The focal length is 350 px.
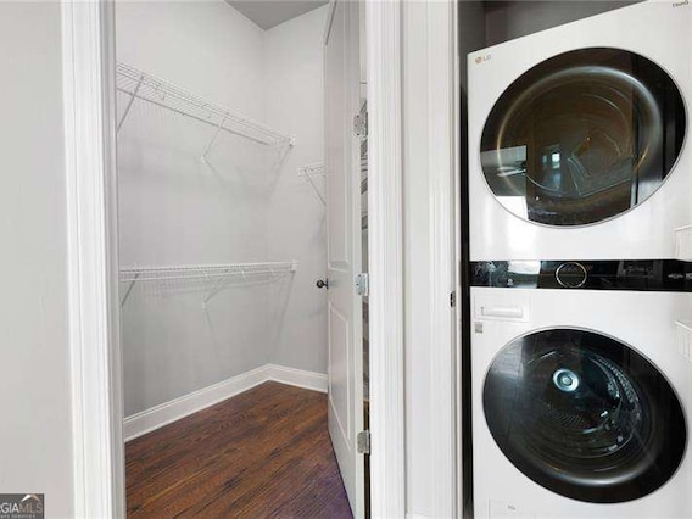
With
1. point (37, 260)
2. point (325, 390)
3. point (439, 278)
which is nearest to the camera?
point (37, 260)

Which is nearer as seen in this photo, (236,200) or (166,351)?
(166,351)

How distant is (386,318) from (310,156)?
1.83 meters

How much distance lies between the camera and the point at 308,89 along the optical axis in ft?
8.73

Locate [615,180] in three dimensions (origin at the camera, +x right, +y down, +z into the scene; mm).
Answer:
(814, -237, 1026)

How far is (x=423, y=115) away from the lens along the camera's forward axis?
116 centimetres

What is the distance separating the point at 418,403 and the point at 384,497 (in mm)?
334

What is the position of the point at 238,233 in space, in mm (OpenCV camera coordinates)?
(-803, -196, 2648)

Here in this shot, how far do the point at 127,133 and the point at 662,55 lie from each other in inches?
94.5

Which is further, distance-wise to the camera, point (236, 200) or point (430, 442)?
point (236, 200)

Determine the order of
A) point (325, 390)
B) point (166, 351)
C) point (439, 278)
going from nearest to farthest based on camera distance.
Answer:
point (439, 278)
point (166, 351)
point (325, 390)

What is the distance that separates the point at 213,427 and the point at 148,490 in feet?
1.82

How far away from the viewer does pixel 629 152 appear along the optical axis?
3.32ft

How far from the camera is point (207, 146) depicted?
243 centimetres

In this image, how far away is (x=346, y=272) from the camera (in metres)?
1.45

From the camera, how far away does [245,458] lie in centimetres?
181

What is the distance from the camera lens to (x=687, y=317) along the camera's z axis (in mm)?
944

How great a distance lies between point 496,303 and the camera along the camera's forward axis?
3.89 ft

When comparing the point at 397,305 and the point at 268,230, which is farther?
the point at 268,230

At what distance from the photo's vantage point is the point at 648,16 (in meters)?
0.98

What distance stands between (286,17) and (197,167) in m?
1.38

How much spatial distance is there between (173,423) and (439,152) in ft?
7.26

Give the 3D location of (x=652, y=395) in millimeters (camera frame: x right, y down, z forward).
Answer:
(883, 391, 976)
